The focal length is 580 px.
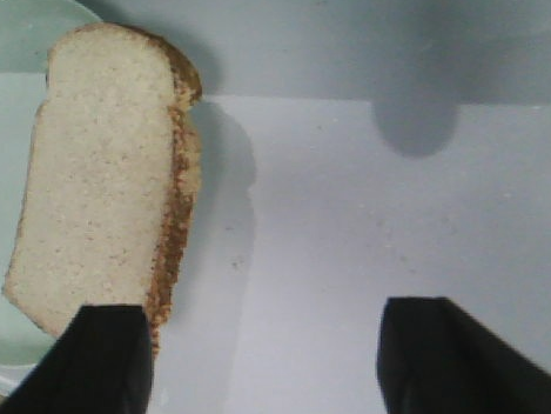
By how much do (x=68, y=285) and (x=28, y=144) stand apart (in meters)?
0.102

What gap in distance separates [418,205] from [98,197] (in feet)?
0.430

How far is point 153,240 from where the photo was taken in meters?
0.221

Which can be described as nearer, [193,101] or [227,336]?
[193,101]

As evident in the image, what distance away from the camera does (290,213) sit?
0.784 ft

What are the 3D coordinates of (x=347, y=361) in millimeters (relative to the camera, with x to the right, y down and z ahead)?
(27, 59, 225)

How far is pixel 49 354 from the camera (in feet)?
0.299

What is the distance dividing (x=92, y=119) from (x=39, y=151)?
1.34 inches

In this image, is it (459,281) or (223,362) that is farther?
(223,362)

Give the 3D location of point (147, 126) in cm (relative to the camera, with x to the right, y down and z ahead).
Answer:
(-5.1, -3.2, 22.8)

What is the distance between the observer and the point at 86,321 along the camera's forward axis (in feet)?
0.330

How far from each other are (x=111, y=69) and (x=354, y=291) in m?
0.136

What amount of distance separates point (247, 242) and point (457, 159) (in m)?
0.091

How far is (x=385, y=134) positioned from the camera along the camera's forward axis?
0.224 meters

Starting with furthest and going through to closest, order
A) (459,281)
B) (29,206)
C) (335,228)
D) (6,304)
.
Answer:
(6,304) → (29,206) → (335,228) → (459,281)

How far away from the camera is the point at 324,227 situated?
0.761 ft

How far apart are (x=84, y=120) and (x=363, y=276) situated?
0.138m

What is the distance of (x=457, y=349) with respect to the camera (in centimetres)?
9.3

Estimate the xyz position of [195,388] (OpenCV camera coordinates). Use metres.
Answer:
(-0.035, 0.079, 0.254)

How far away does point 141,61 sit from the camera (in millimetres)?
231

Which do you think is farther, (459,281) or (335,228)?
(335,228)

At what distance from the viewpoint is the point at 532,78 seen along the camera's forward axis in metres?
0.203

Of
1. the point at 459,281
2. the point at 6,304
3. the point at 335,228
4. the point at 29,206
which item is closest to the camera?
the point at 459,281
